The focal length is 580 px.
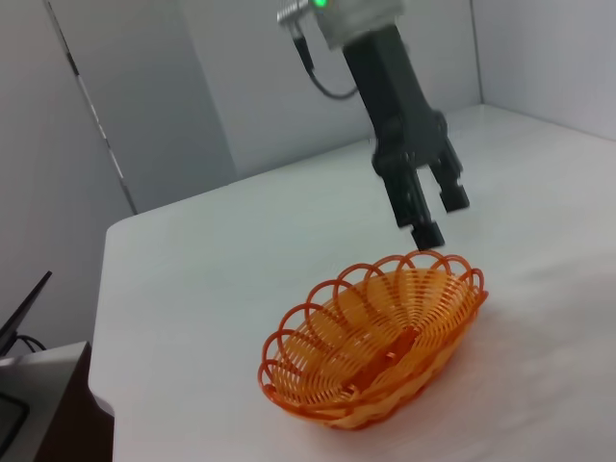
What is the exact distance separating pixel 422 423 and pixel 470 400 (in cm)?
3.4

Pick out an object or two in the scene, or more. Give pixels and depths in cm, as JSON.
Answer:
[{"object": "dark box", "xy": [39, 403], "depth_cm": 81.0}]

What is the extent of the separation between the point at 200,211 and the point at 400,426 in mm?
507

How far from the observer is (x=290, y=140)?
2.887 feet

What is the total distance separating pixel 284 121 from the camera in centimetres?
86.8

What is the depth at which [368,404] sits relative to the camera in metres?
0.338

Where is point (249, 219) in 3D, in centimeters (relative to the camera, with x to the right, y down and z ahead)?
(-8.0, -1.5, 72.3)

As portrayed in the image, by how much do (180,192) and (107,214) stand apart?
14.1 cm

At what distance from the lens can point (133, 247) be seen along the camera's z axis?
2.417ft

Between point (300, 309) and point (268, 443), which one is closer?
point (268, 443)

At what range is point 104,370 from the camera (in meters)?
0.500

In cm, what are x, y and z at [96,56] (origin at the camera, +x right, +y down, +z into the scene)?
(-35.9, -29.1, 97.2)

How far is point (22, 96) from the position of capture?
0.983m

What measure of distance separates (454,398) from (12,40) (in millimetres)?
915

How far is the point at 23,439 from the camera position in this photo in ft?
2.469

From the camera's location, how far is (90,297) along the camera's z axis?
1.149 metres

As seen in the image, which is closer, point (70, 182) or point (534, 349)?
point (534, 349)

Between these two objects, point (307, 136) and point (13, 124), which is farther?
point (13, 124)
